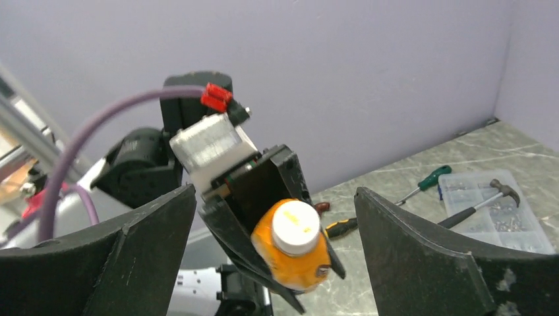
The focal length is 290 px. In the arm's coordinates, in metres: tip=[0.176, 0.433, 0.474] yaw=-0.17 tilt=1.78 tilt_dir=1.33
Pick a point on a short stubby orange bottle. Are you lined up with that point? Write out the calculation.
Short stubby orange bottle: at (288, 238)
Spot straight below the gripper: (297, 241)
Offset right in the image ≈ -0.005 m
Offset up in the image ≈ 0.002 m
Image right, in the arm's axes = (cos(yaw), sin(yaw)) = (cos(-0.17), sin(-0.17)) = (0.986, -0.169)
Image up, in the arm's axes = (-sin(yaw), cos(yaw)) = (0.169, 0.986)
Move = offset right × image right + offset up × image up = -0.005 × (0.986, -0.169) + 0.002 × (0.169, 0.986) = (-0.005, 0.003) m
New position = tip + move = (0.176, 0.433) + (-0.005, 0.003) = (0.171, 0.436) m
Distance to move = √((-0.005)² + 0.003²) = 0.006 m
Lined up (within 0.02 m)? 0.006 < 0.02, so yes
